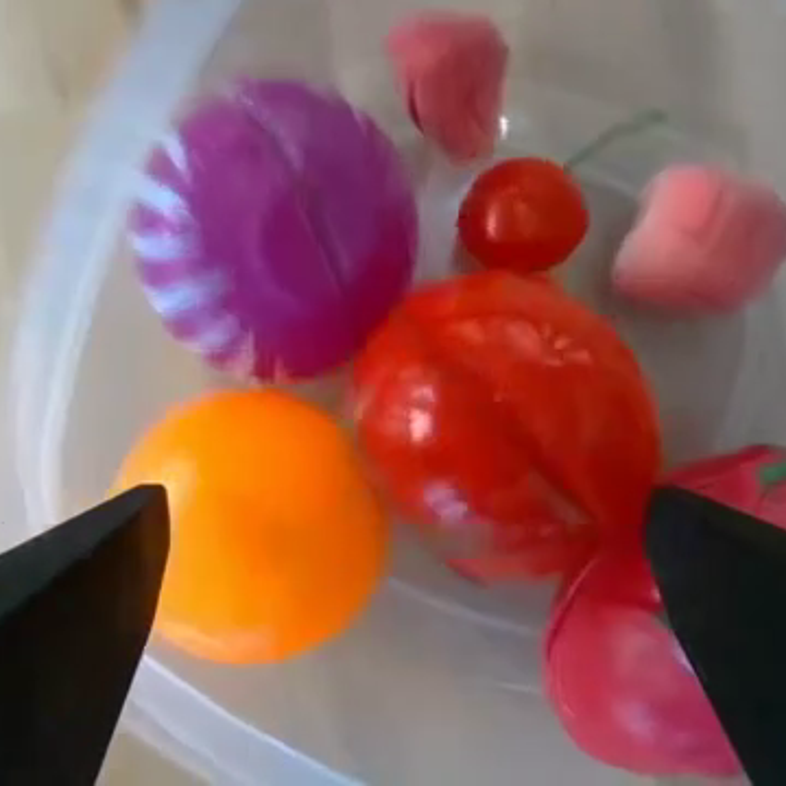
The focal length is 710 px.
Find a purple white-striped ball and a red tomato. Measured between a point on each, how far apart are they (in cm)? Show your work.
Purple white-striped ball: pixel (278, 219), depth ≈ 11.7 cm
Red tomato: pixel (505, 426), depth ≈ 11.1 cm
Gap across the image ≈ 5.0 cm
Depth gap = 11.7 - 11.1 = 0.6 cm
Straight-line distance = √(gap across the image² + depth gap²) = √(5.0² + 0.6²) = 5.0 cm
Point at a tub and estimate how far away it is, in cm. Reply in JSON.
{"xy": [70, 328], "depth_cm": 16.7}
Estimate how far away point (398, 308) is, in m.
0.126
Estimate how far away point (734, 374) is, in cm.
15.1
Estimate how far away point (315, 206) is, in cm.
11.8
